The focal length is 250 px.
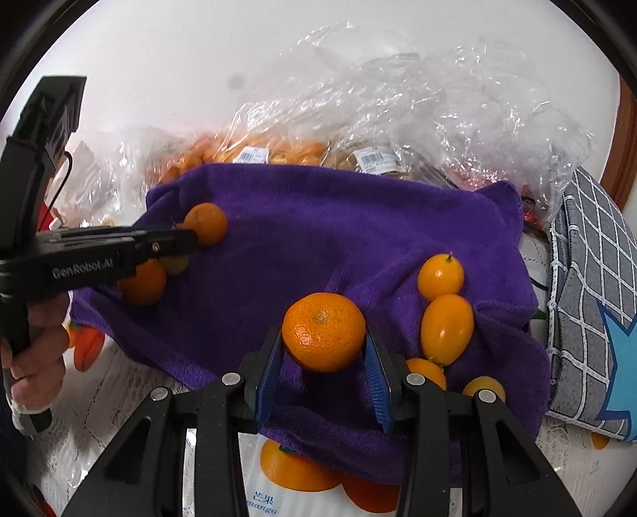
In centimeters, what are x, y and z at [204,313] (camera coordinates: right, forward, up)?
(-8.4, 15.7, -3.1)

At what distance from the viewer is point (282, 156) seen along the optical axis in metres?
0.27

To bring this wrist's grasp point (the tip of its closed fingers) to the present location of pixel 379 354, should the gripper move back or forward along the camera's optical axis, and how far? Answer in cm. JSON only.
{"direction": "back", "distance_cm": 3.8}

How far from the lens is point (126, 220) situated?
25.9cm

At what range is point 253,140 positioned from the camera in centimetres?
29.9

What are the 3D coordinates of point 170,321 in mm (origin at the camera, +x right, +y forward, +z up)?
(-112, 152, -37)

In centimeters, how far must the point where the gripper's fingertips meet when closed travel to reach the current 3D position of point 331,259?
7.2

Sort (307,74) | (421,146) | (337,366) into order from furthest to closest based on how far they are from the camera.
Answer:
(307,74), (421,146), (337,366)

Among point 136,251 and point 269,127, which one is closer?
point 136,251

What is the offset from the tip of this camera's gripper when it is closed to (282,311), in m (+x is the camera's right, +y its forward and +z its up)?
(-0.028, 0.028, 0.010)

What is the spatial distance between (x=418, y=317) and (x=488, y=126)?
213mm

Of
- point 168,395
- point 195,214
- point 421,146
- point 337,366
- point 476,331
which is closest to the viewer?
point 168,395

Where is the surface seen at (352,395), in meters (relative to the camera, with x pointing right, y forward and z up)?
(0.016, 0.119, -0.067)

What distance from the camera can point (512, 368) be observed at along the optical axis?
9.7cm

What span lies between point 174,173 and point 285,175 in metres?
0.20

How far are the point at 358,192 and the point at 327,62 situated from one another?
20.6 cm

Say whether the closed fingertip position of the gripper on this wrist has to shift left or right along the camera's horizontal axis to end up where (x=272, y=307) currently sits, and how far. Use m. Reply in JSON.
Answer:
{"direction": "left", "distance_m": 0.035}

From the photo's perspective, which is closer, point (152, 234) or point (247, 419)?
point (247, 419)

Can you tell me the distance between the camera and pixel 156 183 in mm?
280

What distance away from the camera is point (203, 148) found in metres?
0.33

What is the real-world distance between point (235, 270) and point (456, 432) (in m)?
0.18

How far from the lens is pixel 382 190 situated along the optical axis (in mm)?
215

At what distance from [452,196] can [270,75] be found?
0.953 feet

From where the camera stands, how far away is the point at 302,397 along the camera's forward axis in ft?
0.39

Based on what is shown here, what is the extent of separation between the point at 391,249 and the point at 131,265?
0.584 feet

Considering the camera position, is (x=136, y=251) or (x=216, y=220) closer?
(x=136, y=251)

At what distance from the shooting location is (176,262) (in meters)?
0.17
